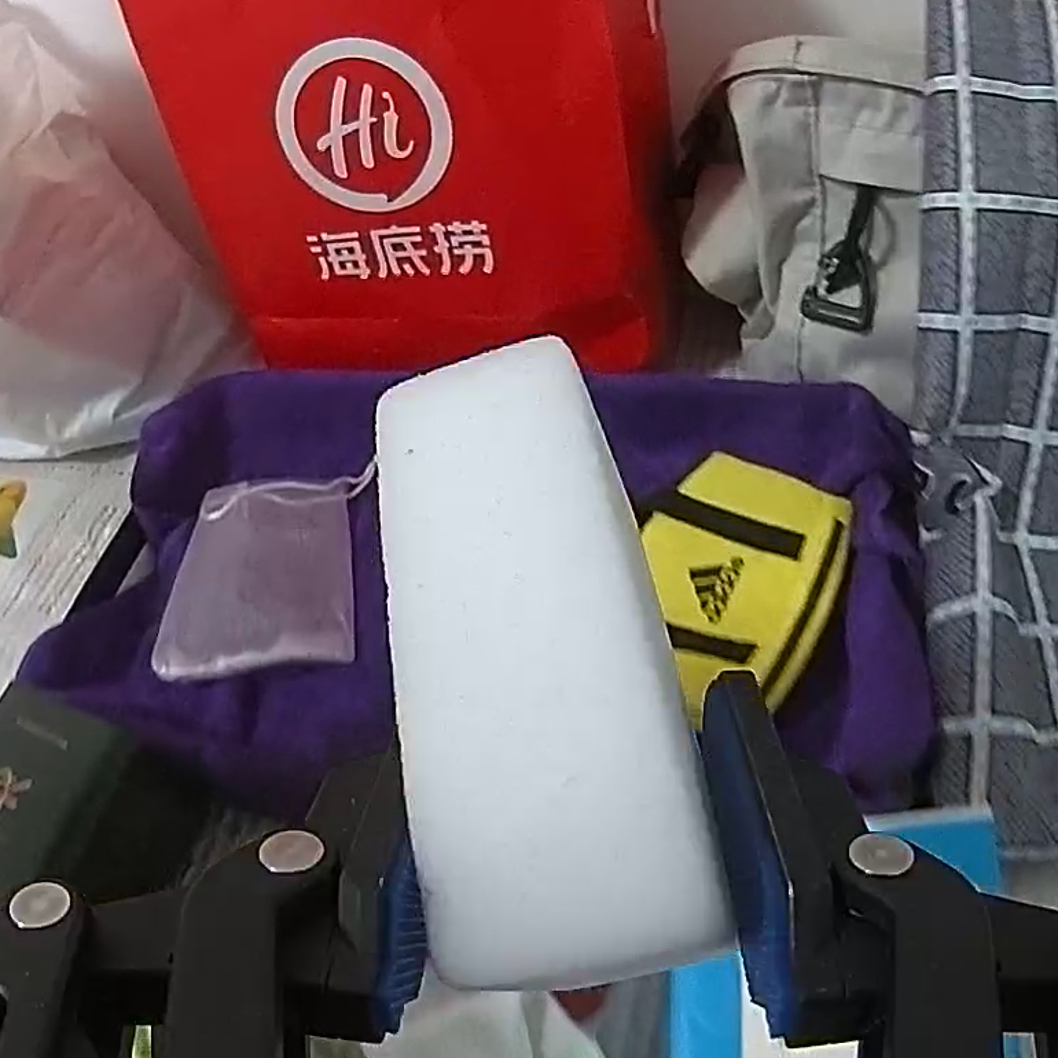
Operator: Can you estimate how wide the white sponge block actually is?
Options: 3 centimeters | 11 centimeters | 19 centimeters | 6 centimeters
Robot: 3 centimeters
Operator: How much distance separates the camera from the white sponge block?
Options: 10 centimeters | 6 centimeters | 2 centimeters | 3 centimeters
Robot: 10 centimeters
